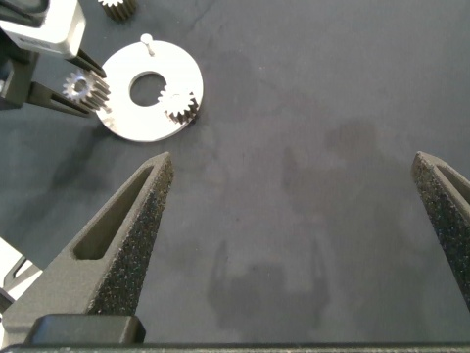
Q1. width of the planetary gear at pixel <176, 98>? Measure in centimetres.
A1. 5.1 centimetres

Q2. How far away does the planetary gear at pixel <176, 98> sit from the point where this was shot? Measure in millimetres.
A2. 391 millimetres

